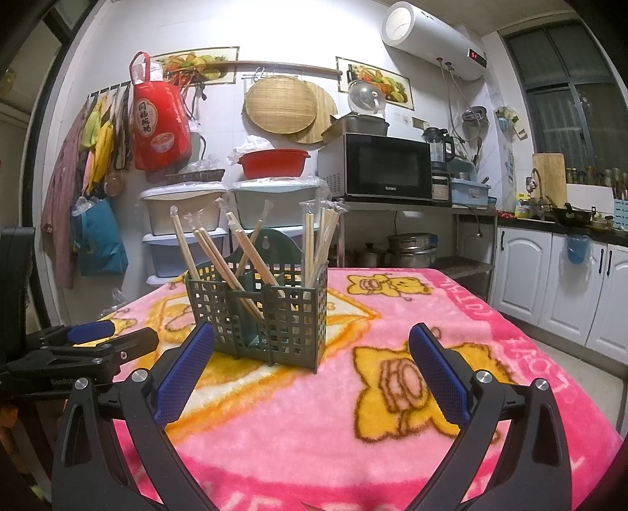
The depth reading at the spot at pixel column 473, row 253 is 1.46 metres.
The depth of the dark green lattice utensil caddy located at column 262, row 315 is 0.27 metres.
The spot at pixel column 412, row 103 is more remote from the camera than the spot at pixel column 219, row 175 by 0.47 metres.
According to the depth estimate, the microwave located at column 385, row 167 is 0.89 metres from the camera.
